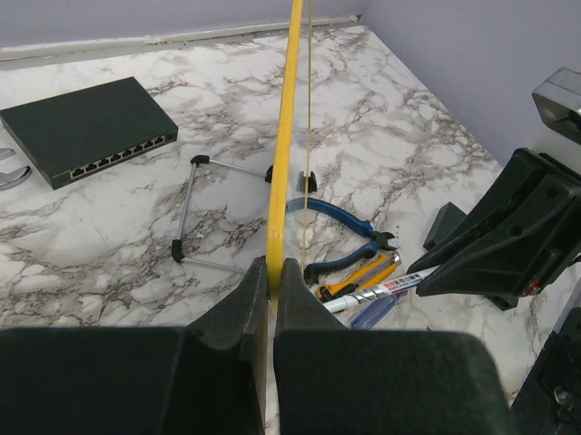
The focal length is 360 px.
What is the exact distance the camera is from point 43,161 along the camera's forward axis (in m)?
0.370

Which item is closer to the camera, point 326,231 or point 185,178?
point 185,178

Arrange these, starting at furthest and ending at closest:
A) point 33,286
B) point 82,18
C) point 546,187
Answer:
1. point 82,18
2. point 33,286
3. point 546,187

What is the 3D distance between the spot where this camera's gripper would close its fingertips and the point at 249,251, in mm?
284

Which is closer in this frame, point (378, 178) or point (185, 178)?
point (185, 178)

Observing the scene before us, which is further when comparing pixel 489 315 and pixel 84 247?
pixel 489 315

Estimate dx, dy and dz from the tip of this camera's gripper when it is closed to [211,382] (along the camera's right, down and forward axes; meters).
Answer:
(-0.005, 0.004, -0.098)

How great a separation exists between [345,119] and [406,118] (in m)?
0.153

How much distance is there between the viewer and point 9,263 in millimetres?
332

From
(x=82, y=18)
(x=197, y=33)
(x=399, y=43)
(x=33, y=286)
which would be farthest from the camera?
(x=399, y=43)

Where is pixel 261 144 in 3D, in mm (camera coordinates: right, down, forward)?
(-47, -114, 525)

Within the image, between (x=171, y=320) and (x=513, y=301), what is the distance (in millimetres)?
483

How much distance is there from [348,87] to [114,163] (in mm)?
454

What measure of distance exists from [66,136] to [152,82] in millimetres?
164

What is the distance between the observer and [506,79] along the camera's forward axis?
71.1 cm

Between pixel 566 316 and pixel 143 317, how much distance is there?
0.652 metres

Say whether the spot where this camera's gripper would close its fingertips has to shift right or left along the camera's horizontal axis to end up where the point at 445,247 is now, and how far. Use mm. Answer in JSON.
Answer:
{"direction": "right", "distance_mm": 124}

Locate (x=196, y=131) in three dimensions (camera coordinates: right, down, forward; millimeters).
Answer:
(-135, -125, 493)

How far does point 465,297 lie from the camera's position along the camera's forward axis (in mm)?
521

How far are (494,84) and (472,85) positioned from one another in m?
0.044

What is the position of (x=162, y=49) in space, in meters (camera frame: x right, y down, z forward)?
(-0.205, -0.272, 0.555)

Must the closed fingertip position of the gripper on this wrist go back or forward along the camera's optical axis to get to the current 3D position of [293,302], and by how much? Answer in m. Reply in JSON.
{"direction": "back", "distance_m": 0.052}

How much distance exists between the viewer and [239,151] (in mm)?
502

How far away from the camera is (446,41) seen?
76.3cm

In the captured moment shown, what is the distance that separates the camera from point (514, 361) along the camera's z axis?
495 mm

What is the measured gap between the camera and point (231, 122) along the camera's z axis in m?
0.524

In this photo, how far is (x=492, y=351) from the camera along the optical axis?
0.491 metres
